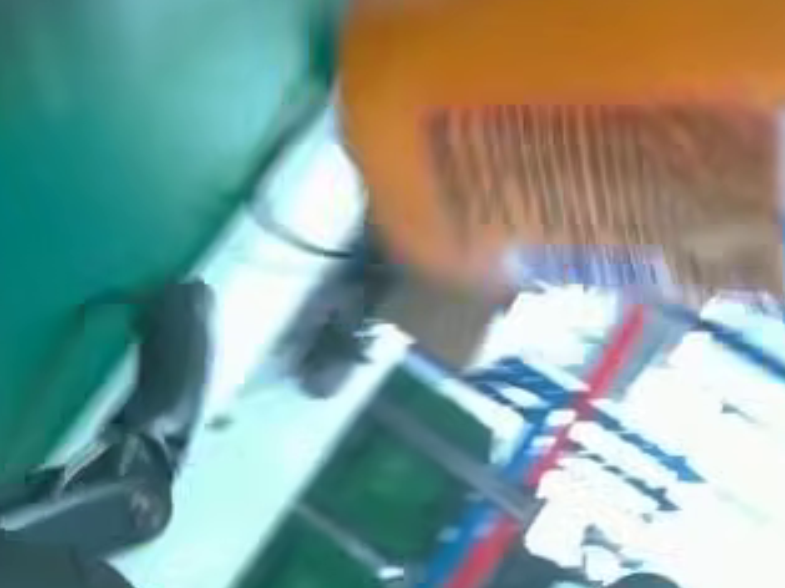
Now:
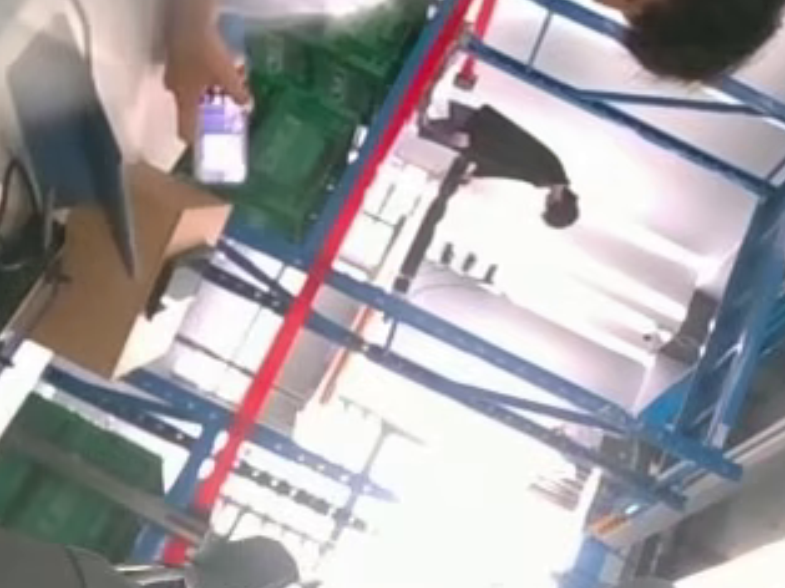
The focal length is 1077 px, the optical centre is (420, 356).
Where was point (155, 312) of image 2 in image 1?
[517, 311]
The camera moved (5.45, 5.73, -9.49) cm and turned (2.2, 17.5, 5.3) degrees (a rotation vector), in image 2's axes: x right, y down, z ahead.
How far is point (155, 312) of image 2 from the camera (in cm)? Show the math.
Same point in image 1: (517, 311)
Lens distortion: small
Without the rotation = (517, 311) rotated by (-2.2, -17.5, -5.3) degrees = (182, 359)
Parallax in y = 359 − 312 = 47 px
Pixels from centre = 359 − 356 = 3 px
Depth = (focal length × move down − pixels from centre × move ahead) ÷ parallax = (1077 × 5.73 − 3 × (-9.49)) ÷ 47 = (6171.21 − (-28.47)) ÷ 47 = 6199.68 ÷ 47 = 131.9 cm
